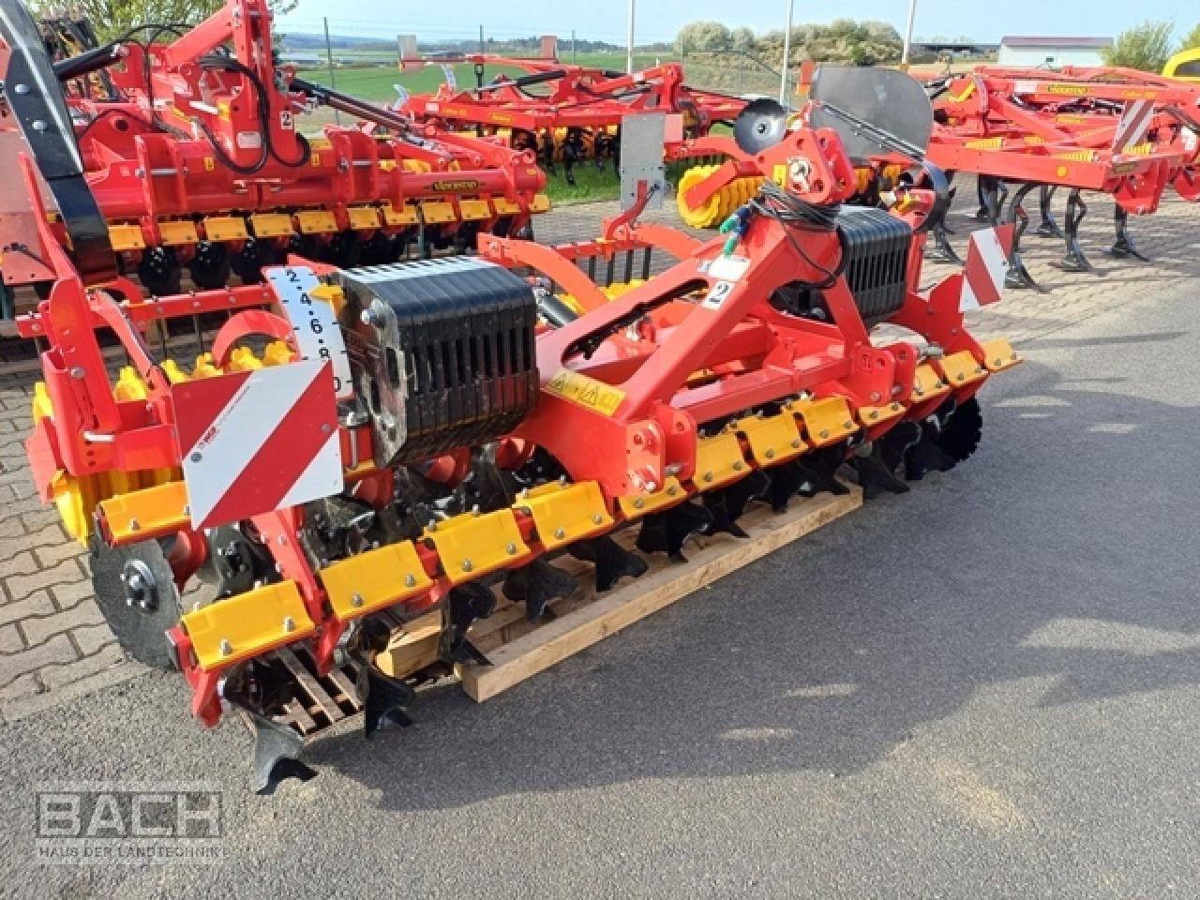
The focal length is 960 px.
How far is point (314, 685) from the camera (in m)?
2.920
